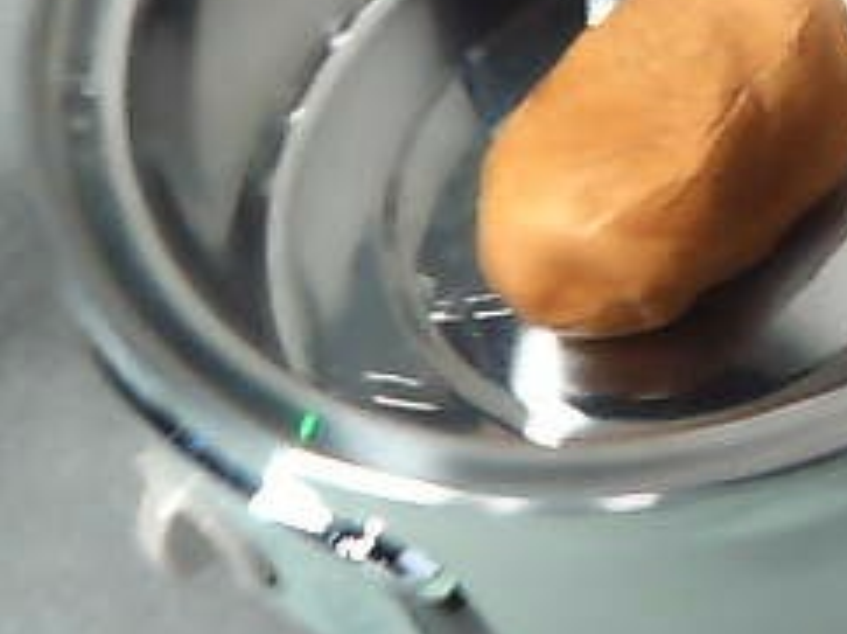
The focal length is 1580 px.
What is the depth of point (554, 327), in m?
0.346
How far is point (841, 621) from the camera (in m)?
0.297
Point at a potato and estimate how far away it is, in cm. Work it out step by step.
Pixel: (705, 117)
Edge pixels: (573, 47), (774, 247)
Span in pixels = √((774 − 573)² + (247 − 47)²) = 284 px
Real span ≈ 6.0 cm
Depth = focal length × real span ÷ span in pixels = 1580 × 6.0 ÷ 284 = 33.4 cm
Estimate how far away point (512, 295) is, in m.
0.343
